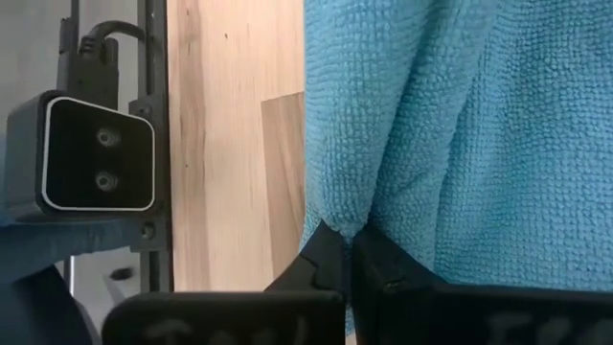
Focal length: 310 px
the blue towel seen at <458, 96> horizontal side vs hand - right
